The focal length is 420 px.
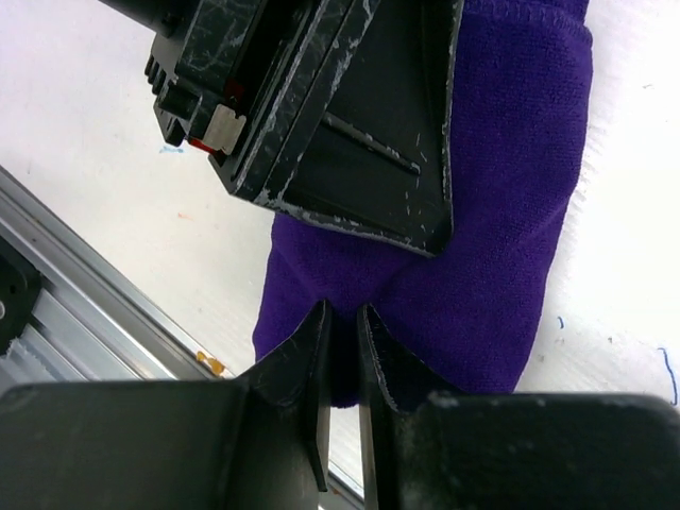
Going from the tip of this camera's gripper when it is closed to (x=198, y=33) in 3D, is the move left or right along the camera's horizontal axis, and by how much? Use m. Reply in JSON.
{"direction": "left", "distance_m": 0.028}

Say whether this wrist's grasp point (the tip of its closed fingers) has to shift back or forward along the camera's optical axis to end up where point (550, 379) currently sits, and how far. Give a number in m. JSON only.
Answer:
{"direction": "forward", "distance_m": 0.029}

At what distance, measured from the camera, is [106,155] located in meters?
0.25

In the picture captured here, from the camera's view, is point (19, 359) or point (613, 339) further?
point (19, 359)

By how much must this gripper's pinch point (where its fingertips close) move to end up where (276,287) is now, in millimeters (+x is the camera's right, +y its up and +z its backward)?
(-25, 8, -4)

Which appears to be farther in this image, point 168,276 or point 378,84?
point 168,276

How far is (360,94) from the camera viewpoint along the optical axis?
10.3cm

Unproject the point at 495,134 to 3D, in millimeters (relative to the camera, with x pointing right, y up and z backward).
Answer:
(52, 45, -146)

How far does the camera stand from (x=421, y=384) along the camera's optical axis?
0.252 feet

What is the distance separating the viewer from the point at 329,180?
0.11m

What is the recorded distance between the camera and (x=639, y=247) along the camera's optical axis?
0.536 feet

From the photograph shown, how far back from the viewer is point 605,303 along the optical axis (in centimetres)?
16.9

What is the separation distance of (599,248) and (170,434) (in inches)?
6.98

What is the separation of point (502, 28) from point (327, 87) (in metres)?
0.09

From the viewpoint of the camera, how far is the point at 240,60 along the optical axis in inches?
3.42

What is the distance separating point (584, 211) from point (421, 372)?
0.408 ft

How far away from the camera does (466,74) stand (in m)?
0.14

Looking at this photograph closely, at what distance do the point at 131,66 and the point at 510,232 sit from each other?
22.4cm

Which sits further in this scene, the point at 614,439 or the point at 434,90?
the point at 434,90

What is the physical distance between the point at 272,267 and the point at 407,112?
0.246ft

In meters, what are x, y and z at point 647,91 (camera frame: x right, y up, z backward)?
(0.114, 0.065, -0.158)

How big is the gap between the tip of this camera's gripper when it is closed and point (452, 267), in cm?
4.1

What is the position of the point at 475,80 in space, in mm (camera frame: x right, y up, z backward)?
(44, 63, -144)

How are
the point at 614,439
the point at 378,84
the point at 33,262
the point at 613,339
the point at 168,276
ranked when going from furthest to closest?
the point at 33,262, the point at 168,276, the point at 613,339, the point at 378,84, the point at 614,439

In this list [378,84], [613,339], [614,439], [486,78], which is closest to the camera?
[614,439]

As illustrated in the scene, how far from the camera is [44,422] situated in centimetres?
3.2

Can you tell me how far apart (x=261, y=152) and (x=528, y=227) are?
0.337ft
